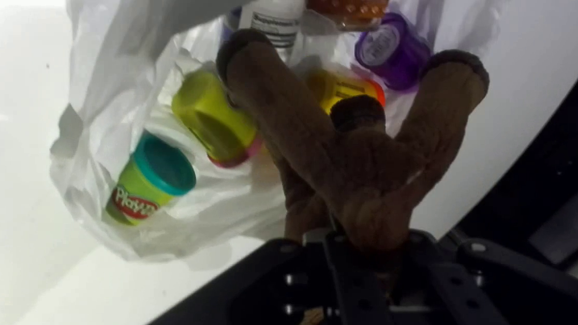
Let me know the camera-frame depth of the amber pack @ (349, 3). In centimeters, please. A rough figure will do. 26 cm
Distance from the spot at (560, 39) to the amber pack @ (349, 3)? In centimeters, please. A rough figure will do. 41 cm
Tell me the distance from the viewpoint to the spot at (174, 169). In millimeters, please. 275 mm
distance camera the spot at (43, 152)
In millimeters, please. 257 mm
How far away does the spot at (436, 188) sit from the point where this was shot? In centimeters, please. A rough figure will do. 63 cm
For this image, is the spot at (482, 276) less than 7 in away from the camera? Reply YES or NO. YES
